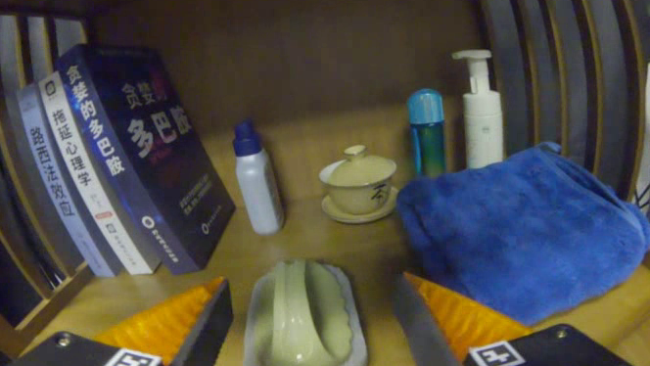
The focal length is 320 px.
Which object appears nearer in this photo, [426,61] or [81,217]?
[81,217]

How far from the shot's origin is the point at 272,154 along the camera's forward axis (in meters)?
0.409

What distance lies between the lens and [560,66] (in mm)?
227

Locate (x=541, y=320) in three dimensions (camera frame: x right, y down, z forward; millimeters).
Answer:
(139, 104, 152)

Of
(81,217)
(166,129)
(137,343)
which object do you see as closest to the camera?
(137,343)

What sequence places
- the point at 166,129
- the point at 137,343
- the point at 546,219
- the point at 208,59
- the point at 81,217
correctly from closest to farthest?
the point at 137,343 < the point at 546,219 < the point at 81,217 < the point at 166,129 < the point at 208,59

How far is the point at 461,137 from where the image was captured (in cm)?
41.3

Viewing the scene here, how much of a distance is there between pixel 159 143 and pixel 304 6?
25.4cm

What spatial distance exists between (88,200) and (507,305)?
0.354 meters

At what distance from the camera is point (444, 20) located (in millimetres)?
346

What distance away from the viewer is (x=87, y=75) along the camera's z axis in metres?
0.206

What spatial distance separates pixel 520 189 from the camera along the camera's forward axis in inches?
9.39

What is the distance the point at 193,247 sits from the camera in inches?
11.47

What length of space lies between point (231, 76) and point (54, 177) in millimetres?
252

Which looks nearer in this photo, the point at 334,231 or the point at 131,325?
the point at 131,325

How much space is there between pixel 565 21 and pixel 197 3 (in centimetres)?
42.3

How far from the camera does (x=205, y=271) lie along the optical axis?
29.3cm

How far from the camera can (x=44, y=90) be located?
20.5 centimetres

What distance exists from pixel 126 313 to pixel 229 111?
29.6cm

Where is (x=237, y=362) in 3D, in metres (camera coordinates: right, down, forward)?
(-0.058, 0.143, 0.182)

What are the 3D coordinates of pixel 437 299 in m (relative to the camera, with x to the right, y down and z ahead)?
(0.048, 0.057, 0.122)

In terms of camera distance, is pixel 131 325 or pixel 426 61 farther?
pixel 426 61

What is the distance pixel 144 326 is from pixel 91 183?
0.739ft
